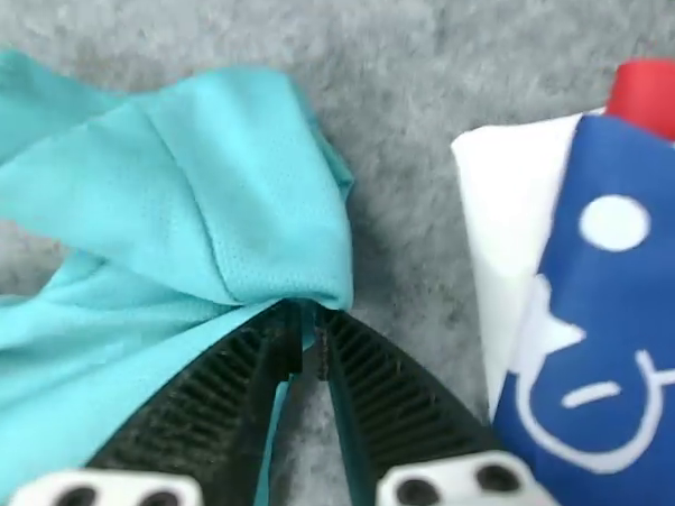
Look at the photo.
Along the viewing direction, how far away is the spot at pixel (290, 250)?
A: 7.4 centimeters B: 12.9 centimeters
B: 12.9 centimeters

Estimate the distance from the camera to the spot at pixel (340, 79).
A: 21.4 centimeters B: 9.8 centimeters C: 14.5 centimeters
C: 14.5 centimeters

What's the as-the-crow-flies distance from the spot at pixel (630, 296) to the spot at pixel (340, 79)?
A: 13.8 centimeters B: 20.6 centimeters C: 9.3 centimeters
C: 9.3 centimeters

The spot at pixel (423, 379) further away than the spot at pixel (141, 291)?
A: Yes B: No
B: No

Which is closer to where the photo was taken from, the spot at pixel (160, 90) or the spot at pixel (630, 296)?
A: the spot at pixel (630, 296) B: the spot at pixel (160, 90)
A: the spot at pixel (630, 296)

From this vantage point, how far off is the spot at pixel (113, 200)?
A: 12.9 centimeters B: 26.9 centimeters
A: 12.9 centimeters

